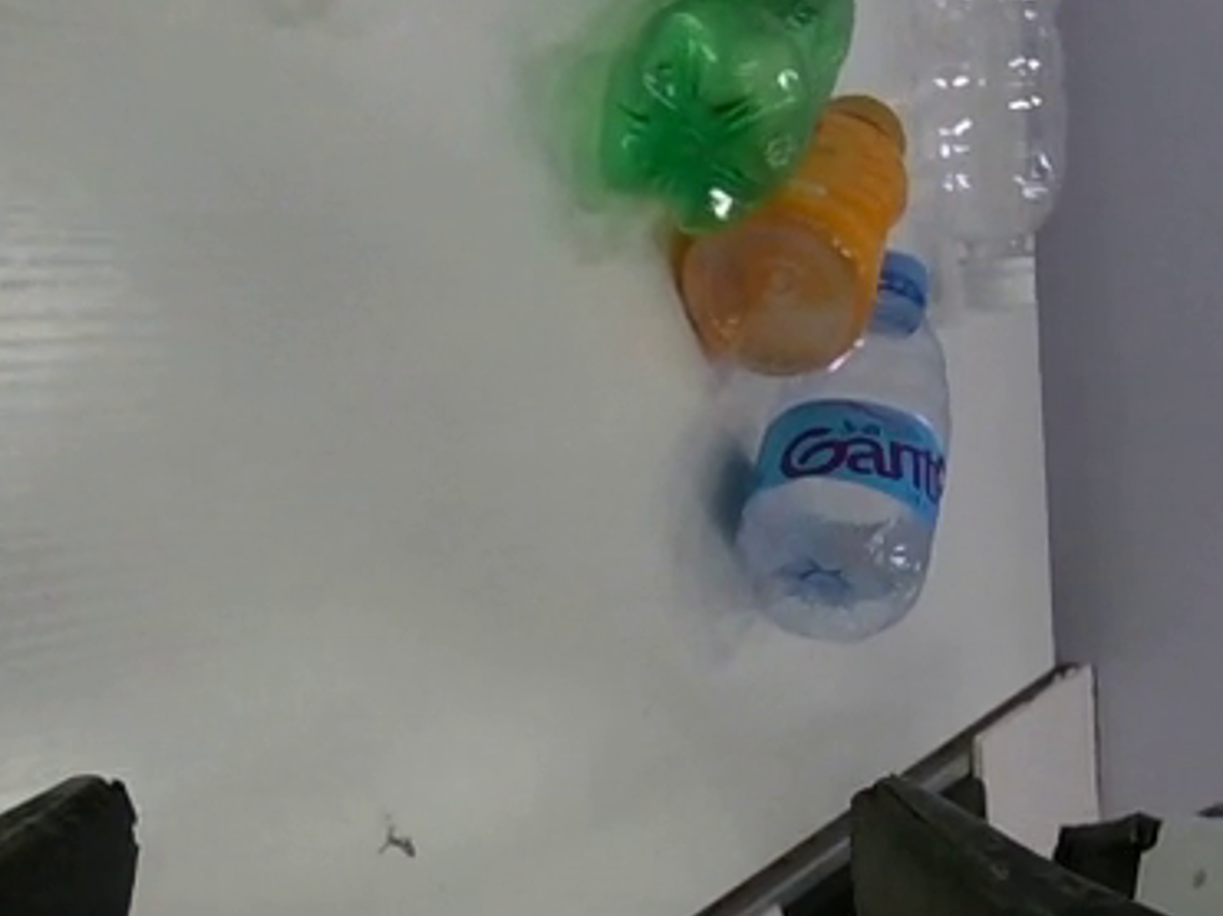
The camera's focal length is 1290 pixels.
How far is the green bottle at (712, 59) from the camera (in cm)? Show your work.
Real span ≈ 5.5 cm
Edges: (647, 22), (816, 119)
Apparent span = sqrt((816 - 647)^2 + (119 - 22)^2) = 195 px
Distance from the camera = focal length * real span / apparent span = 1290 * 5.5 / 195 = 36.4 cm
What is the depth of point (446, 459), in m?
0.343
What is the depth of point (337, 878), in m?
0.317
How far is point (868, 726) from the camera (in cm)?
55.4
